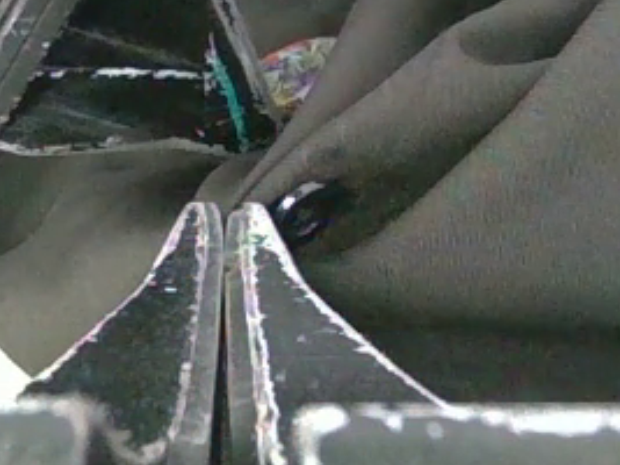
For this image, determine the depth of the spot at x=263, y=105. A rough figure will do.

241 mm.

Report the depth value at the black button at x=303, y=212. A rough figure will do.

Looks like 222 mm.

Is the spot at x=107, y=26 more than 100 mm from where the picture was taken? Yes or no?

Yes.

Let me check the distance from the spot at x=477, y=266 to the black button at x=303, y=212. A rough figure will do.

Just about 39 mm.

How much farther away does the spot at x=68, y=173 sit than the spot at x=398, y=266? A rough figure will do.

That's about 86 mm.

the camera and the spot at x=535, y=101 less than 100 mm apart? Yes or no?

No.

